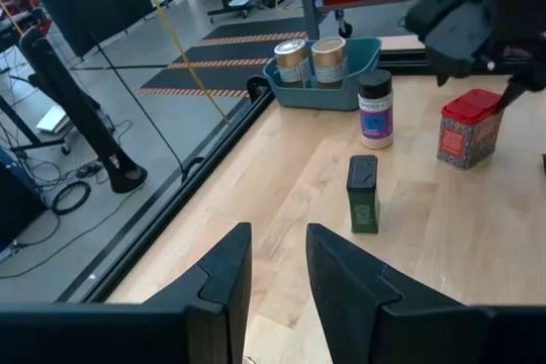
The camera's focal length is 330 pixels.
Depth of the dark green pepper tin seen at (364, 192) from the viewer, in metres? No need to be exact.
0.35 metres
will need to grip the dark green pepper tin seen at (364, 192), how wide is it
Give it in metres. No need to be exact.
0.03 metres
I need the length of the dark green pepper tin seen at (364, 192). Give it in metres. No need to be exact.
0.09 metres
